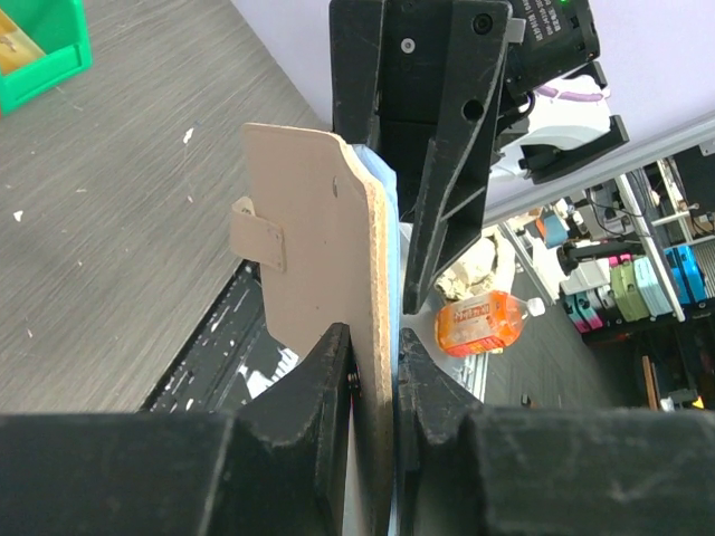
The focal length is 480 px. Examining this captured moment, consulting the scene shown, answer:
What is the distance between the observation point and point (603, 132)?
482 millimetres

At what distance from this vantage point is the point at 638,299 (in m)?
4.174

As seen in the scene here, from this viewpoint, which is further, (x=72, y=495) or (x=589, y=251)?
(x=589, y=251)

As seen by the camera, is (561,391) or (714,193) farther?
(561,391)

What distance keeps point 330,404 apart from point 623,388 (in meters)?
6.601

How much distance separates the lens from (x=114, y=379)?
1.479ft

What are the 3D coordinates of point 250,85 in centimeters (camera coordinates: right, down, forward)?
(-16.3, -28.0, 74.5)

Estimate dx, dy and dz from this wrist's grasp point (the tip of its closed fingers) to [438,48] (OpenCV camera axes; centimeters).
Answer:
(2.9, -10.8, 4.5)

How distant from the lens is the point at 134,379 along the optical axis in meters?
0.465

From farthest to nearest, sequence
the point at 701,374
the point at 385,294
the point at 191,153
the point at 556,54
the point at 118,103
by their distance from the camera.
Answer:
1. the point at 701,374
2. the point at 191,153
3. the point at 118,103
4. the point at 556,54
5. the point at 385,294

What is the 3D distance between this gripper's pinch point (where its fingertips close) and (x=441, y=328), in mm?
796

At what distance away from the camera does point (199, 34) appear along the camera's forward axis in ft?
2.263

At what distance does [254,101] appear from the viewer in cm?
73.8

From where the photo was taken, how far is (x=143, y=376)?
473mm

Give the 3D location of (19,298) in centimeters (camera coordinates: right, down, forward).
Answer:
(-28.4, 2.6, 41.3)

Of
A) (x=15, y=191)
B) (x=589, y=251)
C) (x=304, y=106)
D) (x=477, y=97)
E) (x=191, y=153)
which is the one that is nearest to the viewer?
(x=477, y=97)

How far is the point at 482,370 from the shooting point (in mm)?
1040

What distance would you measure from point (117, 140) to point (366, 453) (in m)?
0.527

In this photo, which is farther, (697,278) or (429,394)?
(697,278)

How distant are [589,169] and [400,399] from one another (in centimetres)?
83.3

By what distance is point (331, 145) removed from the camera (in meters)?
0.131

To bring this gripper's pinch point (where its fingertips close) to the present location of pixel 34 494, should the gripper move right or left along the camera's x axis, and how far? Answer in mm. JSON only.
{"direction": "left", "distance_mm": 24}

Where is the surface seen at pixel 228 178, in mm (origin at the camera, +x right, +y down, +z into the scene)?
(-170, -119, 646)

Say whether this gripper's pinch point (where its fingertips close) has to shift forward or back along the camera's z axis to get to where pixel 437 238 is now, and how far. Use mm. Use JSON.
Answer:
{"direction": "forward", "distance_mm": 34}

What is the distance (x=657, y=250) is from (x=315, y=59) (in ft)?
2.518

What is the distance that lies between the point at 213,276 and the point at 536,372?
3.497m

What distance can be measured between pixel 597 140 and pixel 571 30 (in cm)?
28.7
